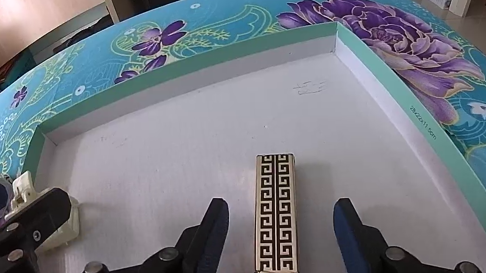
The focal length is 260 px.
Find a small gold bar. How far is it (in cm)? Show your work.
Position in the image: (276, 251)
Edges: (255, 230), (296, 230)
Apparent span = 296 - 255 = 41 px
Physical span ≈ 1.9 cm
Depth = focal length · physical span / apparent span = 260 · 1.9 / 41 = 12.0 cm
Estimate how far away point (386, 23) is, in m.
0.25
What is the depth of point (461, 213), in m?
0.12
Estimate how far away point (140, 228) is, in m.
0.13
